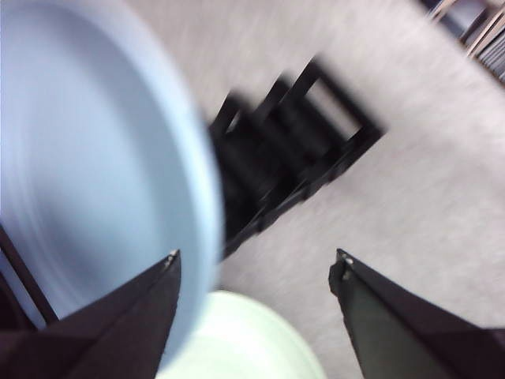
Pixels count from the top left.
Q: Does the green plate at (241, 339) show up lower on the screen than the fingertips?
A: Yes
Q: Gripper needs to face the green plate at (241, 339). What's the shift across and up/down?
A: Left: 1.4 cm, down: 14.5 cm
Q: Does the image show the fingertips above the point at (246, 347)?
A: Yes
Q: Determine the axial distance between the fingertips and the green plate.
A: About 11.6 cm
